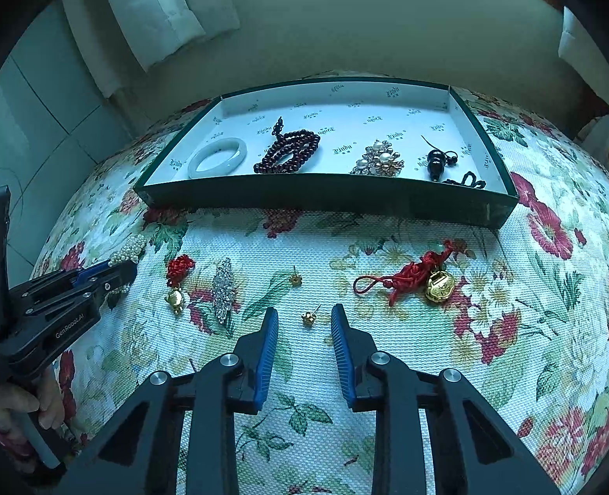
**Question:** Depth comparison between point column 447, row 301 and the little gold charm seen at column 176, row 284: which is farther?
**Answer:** the little gold charm seen at column 176, row 284

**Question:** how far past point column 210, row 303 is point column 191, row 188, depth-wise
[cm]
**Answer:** 2.9 centimeters

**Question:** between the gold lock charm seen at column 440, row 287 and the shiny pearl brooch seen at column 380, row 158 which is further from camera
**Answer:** the shiny pearl brooch

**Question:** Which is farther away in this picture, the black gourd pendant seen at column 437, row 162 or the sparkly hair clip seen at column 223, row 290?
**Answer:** the black gourd pendant

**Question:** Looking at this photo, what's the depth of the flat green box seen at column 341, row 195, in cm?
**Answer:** 15.2 centimeters

